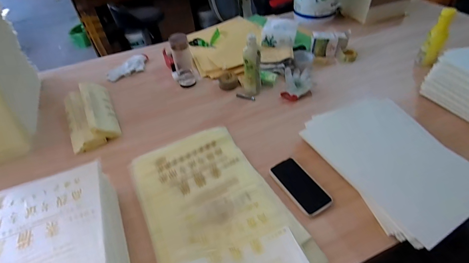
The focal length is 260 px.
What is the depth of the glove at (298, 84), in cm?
97.2
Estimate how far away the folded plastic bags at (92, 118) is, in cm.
92.2
